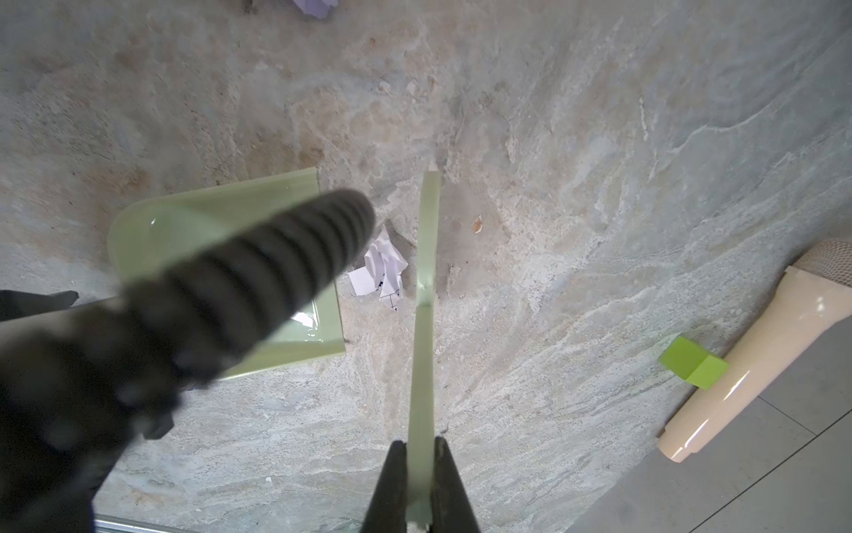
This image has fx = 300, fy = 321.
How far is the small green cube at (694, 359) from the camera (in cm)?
25.1
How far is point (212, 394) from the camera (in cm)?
25.2
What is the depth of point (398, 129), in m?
0.19
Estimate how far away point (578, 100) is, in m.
0.19
